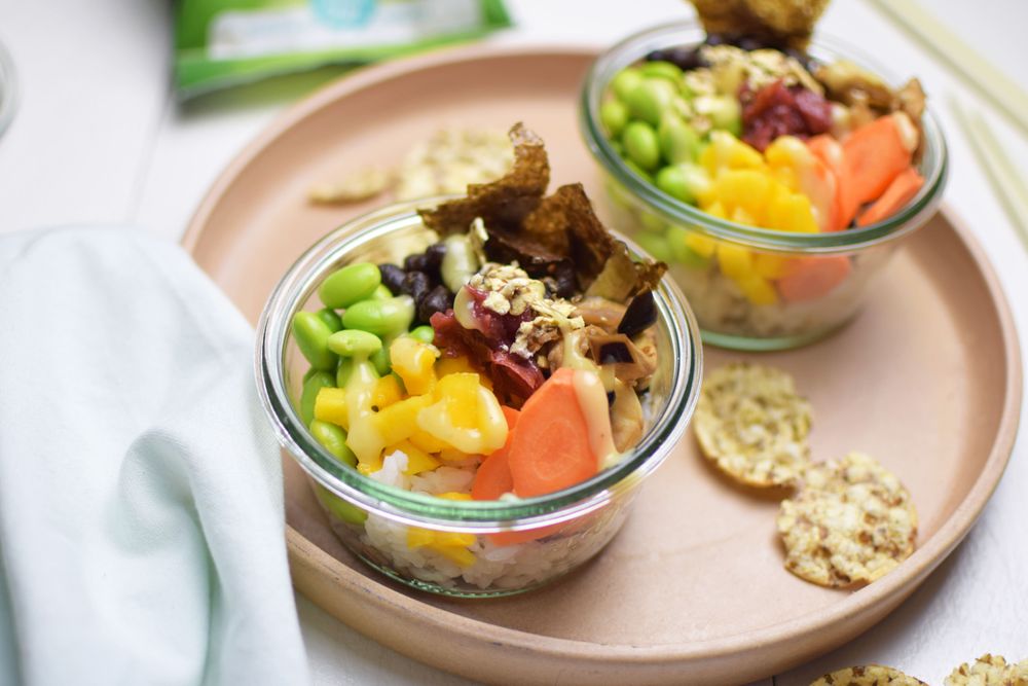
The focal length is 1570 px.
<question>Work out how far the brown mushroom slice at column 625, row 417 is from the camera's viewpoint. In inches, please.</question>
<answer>15.1 in</answer>
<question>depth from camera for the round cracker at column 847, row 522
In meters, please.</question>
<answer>0.409 m</answer>
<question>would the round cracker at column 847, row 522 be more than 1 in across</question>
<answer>yes</answer>
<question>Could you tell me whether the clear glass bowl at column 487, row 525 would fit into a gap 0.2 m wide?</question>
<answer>yes</answer>
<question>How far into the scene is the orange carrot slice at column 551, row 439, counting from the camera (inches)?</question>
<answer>14.4 in</answer>
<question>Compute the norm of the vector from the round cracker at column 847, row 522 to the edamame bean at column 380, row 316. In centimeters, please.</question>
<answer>13.3 cm</answer>
